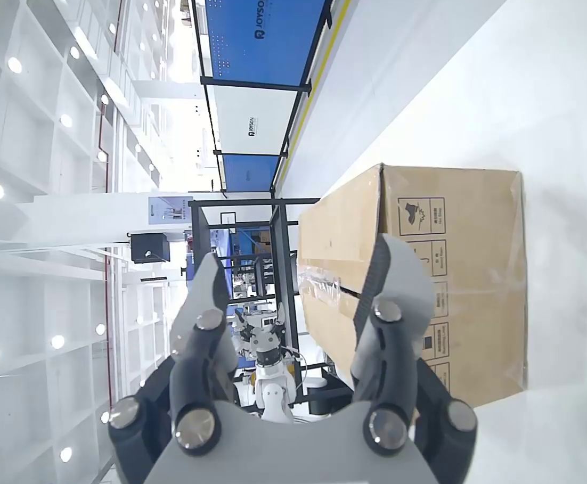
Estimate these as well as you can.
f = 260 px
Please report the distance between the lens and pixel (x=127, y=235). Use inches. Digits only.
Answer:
142.1
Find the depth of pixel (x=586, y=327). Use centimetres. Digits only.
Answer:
19.3
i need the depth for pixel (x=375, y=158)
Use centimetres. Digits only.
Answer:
52.7
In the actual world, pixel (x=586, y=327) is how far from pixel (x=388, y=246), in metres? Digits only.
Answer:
0.245
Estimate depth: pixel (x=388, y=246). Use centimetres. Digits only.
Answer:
10.2
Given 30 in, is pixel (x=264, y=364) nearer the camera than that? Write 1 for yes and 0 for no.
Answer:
1
